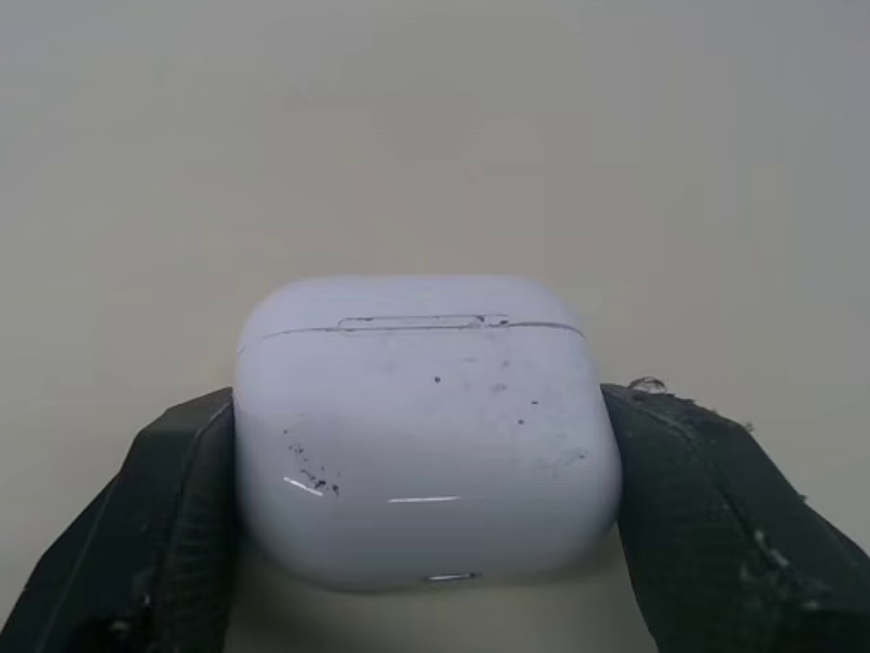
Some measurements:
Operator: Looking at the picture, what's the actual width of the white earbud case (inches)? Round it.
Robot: About 2 in.
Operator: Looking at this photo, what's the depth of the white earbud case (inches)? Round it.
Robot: Approximately 3 in.
